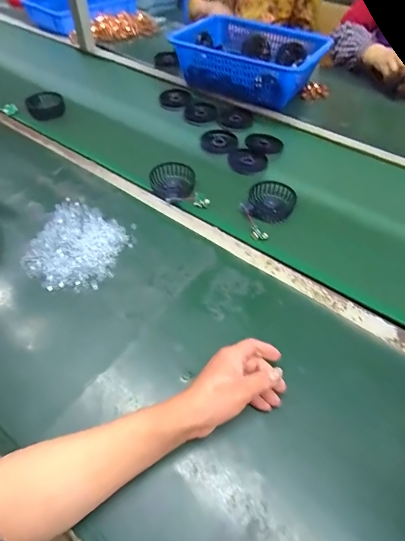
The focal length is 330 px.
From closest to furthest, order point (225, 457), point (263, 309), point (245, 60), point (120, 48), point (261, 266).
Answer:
point (225, 457) < point (263, 309) < point (261, 266) < point (245, 60) < point (120, 48)

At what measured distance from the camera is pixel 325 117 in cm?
103.1

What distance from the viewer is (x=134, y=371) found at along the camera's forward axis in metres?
0.440

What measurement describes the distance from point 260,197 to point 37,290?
42.1 cm

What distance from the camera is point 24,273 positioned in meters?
0.529

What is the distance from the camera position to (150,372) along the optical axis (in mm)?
440

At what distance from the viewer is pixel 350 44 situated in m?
0.996

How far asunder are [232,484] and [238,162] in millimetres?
592

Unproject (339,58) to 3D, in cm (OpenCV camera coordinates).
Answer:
(42.3, -65.6, 103.0)

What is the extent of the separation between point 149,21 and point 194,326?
1206 millimetres

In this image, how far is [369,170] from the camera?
0.734 meters

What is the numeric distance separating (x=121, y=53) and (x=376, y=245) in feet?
3.405

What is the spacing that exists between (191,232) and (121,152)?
42.6 centimetres

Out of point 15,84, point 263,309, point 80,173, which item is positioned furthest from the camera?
point 15,84

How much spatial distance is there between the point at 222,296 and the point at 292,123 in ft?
1.775

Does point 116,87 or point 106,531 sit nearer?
point 106,531

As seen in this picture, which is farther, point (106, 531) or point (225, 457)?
point (225, 457)

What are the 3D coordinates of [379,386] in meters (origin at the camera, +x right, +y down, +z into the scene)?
(0.224, 0.146, 0.421)

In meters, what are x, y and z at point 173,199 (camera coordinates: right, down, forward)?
(-0.054, -0.132, 0.616)

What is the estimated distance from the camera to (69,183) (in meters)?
0.654

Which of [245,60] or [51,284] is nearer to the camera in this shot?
[51,284]

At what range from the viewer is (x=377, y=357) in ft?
1.437

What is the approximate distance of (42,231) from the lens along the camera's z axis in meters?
0.569
